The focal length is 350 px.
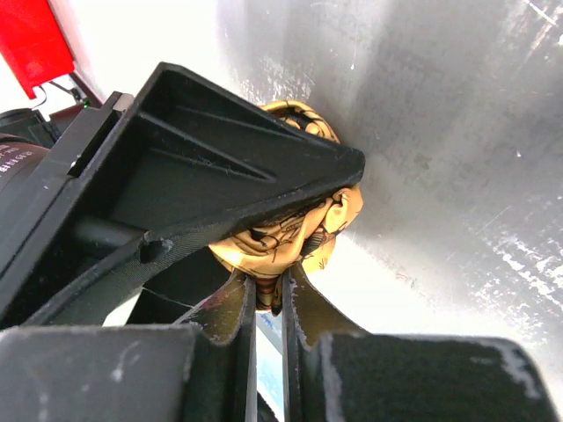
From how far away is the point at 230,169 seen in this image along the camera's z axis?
11.3 centimetres

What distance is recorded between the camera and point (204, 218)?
0.323ft

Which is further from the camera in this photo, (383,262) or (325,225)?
(383,262)

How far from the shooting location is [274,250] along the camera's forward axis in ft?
0.382

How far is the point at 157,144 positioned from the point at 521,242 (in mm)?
117

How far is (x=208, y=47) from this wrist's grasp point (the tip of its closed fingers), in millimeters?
119

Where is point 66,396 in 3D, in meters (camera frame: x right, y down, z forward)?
(-0.019, 0.016, 0.030)

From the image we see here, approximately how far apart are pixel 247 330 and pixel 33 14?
52.7cm

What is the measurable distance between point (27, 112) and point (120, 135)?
18.89 inches

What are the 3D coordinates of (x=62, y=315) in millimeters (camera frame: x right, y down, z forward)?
(-52, 24, 81)

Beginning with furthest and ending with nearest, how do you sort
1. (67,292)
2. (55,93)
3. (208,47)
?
(55,93)
(208,47)
(67,292)

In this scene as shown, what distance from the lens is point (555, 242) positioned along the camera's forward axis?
0.094 meters

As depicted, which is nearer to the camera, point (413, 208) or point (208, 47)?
point (413, 208)

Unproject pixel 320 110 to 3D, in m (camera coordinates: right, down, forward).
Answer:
(0.016, -0.042, 0.140)

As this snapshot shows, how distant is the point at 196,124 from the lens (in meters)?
0.120

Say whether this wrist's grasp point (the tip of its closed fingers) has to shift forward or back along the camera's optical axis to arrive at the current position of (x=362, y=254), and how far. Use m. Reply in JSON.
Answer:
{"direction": "forward", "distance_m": 0.022}

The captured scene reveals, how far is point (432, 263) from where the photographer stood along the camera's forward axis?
136mm

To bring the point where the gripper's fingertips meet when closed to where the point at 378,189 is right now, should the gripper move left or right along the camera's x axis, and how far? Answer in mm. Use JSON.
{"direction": "right", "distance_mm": 43}

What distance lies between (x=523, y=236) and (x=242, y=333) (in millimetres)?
86

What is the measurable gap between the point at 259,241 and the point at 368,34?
2.90 inches

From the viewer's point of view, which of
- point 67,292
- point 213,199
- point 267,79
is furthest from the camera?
point 267,79

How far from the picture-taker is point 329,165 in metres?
0.120

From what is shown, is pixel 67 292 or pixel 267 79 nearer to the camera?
pixel 67 292

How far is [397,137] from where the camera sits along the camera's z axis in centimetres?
11.7

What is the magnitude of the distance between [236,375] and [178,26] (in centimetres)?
20.5

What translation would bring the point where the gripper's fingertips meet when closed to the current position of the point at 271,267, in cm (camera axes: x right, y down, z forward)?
(0.0, -0.2, -3.5)

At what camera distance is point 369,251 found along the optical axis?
165 millimetres
